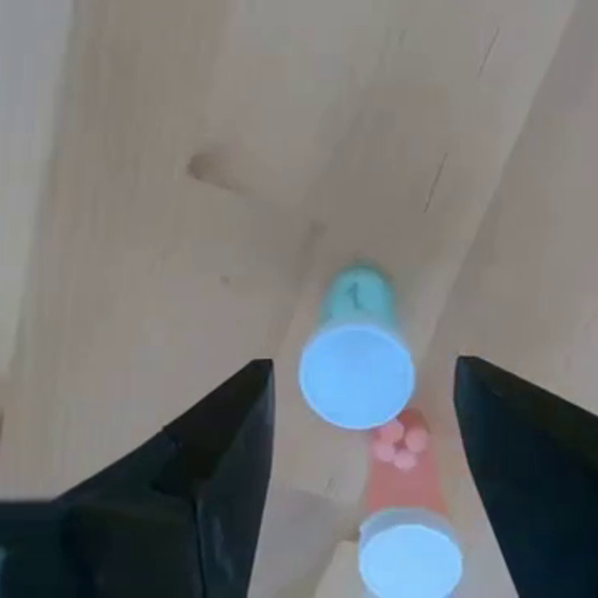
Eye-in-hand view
> Figure out if the end effector must move up or down in its own image frame to point at the reddish bottle at pixel (402, 497).
1: up 2: down
2
> Is the reddish bottle at pixel (402, 497) beyond where the jaws end up after a 6 cm advance along their pointing direction?
1: No 2: Yes
1
> Robot, how far forward along the gripper's pointing direction is the pale green bottle at pixel (356, 359) from your fingertips?
1.4 cm
